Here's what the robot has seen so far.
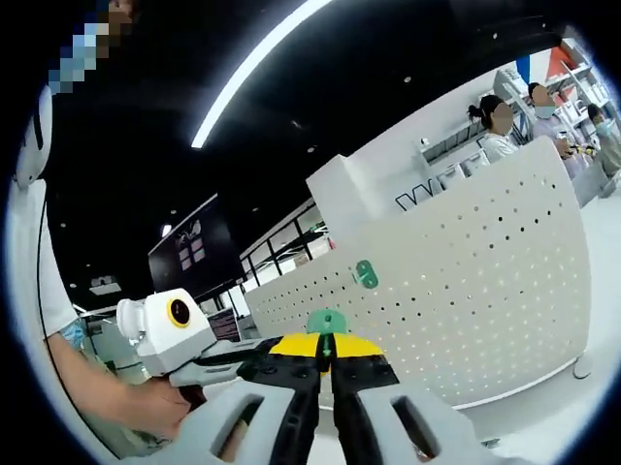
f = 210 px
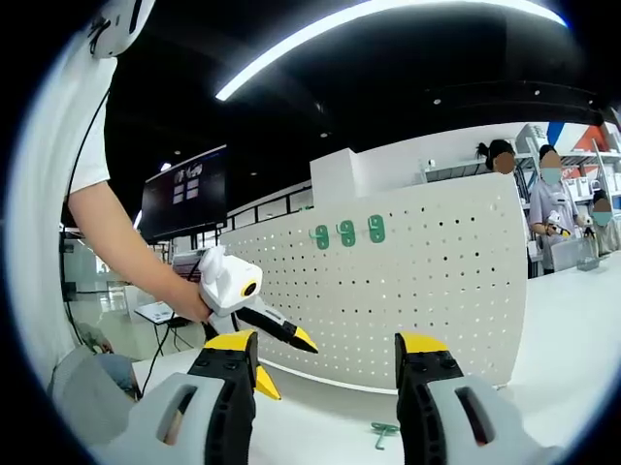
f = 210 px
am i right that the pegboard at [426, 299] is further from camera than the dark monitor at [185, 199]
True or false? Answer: false
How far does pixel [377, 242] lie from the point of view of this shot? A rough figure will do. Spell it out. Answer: thirty-two centimetres
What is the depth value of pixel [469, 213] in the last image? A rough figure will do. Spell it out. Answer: twenty-five centimetres
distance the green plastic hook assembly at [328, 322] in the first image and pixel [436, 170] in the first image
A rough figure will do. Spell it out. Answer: two hundred seventy-eight centimetres
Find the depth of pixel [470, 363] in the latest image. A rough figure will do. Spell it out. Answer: twenty-three centimetres
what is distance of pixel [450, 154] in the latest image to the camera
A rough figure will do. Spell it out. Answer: two hundred twenty-six centimetres
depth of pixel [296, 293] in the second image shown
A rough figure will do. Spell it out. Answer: forty-one centimetres
